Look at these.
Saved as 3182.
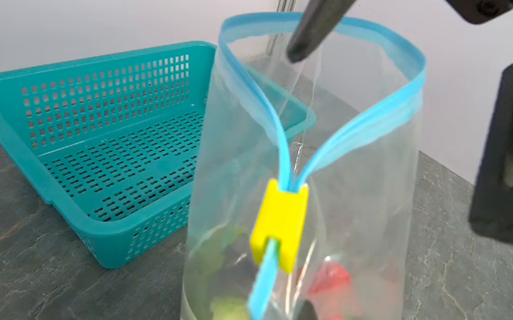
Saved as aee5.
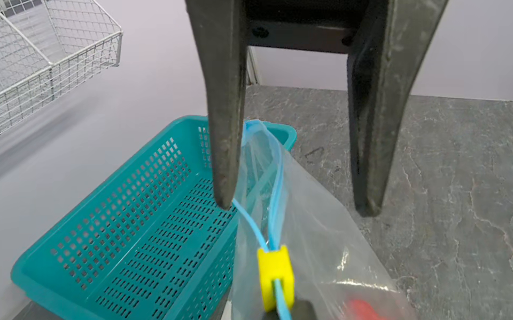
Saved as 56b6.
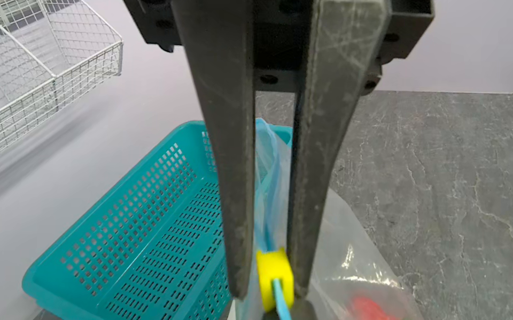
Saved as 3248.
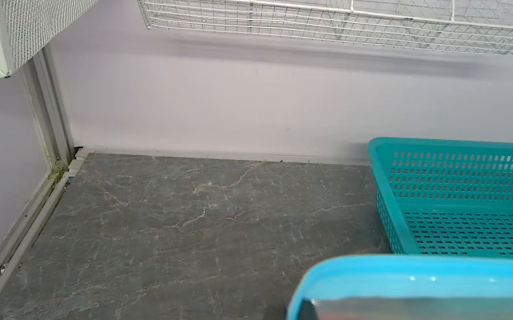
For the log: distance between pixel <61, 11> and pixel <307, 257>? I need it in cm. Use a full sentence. Taking depth into account, pixel <61, 11> and pixel <307, 257> are 40.0 centimetres apart.
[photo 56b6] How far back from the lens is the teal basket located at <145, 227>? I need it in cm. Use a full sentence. The camera's distance to the teal basket located at <145, 227> comes out to 62.9 centimetres.
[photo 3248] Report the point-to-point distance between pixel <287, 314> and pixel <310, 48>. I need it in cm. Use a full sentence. In the real scene, pixel <287, 314> and pixel <310, 48> are separated by 53.3 centimetres, point to point.
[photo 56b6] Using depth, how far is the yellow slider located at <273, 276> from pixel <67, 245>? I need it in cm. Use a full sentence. Measured in 3D, the distance from the yellow slider located at <273, 276> to pixel <67, 245> is 52.6 centimetres.
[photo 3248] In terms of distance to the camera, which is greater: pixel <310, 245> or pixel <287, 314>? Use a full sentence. Looking at pixel <310, 245> and pixel <287, 314>, the one further back is pixel <310, 245>.
